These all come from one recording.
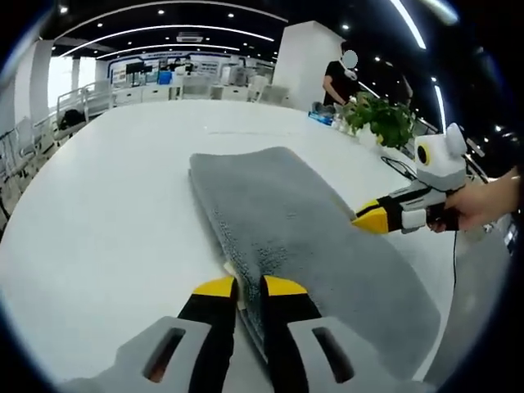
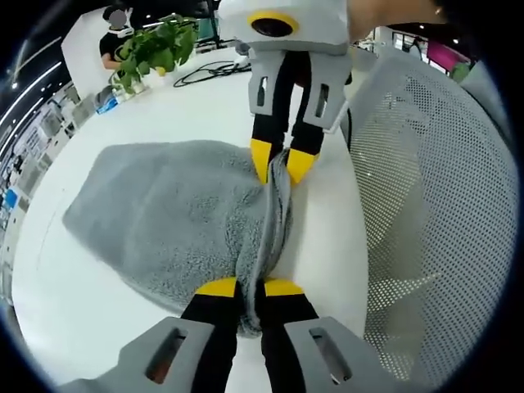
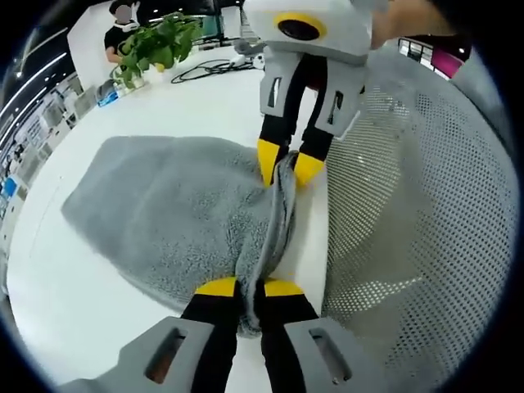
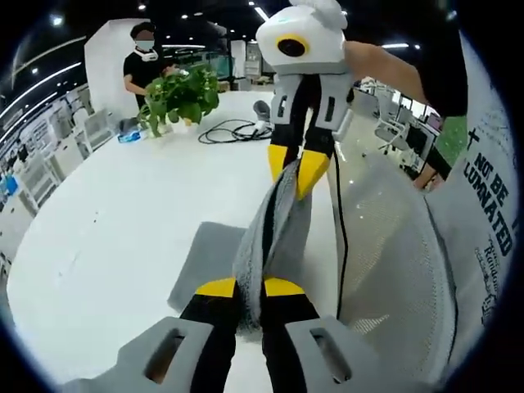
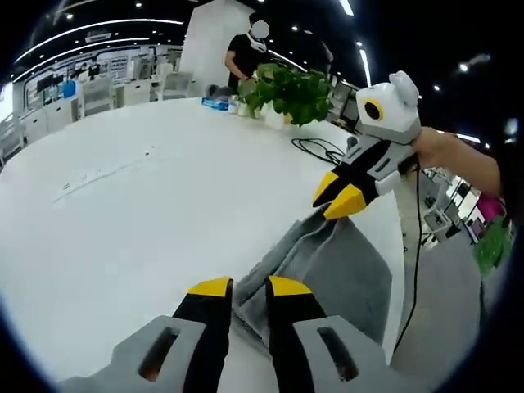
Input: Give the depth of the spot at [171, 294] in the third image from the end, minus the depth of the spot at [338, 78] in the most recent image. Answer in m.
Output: -4.592 metres.
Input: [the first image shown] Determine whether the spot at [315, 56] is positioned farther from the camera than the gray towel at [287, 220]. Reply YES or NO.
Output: YES.
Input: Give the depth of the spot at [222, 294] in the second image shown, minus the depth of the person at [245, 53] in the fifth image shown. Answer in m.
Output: -1.004 metres.
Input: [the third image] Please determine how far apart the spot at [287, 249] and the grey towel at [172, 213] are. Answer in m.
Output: 0.108 metres.
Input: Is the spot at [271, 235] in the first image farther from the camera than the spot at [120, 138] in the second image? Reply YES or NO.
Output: NO.
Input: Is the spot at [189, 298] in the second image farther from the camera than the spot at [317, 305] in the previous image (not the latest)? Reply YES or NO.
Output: NO.
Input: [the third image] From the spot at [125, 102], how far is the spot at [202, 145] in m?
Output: 0.574 metres.
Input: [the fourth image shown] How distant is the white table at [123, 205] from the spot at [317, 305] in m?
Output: 0.506 metres.
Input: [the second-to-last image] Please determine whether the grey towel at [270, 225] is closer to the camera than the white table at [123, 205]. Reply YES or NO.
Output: YES.
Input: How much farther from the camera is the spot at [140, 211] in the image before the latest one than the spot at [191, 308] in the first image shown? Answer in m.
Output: 0.291 metres.
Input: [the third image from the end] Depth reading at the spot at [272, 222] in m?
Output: 0.124 metres.
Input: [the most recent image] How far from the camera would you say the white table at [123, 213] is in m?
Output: 0.196 metres.
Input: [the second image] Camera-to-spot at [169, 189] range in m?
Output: 0.167 metres.
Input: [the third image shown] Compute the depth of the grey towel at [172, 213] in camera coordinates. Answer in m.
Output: 0.147 metres.
